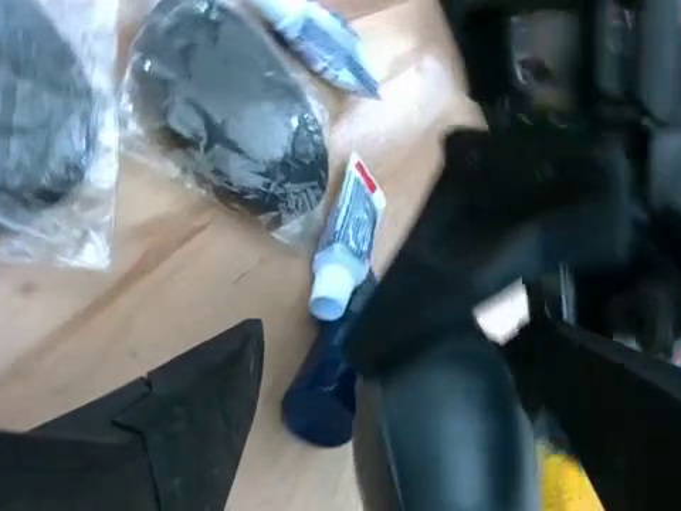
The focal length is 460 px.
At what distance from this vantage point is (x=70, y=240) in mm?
130

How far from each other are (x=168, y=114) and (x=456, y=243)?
111 mm

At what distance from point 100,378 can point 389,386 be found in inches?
3.12

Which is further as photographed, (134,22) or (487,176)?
(134,22)

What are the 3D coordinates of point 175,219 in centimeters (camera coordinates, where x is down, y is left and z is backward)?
(-1.2, 5.6, -15.9)

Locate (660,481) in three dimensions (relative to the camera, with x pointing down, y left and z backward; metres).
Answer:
(0.035, -0.049, -0.068)

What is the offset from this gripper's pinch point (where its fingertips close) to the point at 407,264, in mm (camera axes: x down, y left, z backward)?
(-17, -3, -8)

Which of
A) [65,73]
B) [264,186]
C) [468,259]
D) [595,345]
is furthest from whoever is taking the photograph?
[264,186]

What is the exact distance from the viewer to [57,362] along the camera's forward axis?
12.0 centimetres

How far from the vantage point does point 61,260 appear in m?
0.127

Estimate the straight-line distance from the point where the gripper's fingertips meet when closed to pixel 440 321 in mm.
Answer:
11

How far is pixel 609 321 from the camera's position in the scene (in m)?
0.143

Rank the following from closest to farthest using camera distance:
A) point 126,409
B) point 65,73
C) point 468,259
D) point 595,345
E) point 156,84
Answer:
1. point 126,409
2. point 595,345
3. point 468,259
4. point 65,73
5. point 156,84

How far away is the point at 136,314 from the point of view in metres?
0.140

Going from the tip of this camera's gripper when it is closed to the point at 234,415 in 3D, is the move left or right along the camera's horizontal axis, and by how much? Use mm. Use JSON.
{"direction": "left", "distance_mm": 34}

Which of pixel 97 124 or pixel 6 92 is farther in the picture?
pixel 97 124

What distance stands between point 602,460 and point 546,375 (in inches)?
0.87

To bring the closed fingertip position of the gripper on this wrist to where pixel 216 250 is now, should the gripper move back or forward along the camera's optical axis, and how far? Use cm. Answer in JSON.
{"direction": "forward", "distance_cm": 6.1}

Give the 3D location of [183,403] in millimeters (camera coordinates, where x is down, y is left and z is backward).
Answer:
(22, 23, -69)

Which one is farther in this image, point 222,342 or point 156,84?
point 156,84

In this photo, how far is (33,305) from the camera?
0.119 meters

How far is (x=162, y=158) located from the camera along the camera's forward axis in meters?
0.160

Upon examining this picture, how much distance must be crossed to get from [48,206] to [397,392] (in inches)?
4.11

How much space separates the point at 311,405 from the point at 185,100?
0.390 ft

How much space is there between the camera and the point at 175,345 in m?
0.147

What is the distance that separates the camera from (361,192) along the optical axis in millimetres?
238
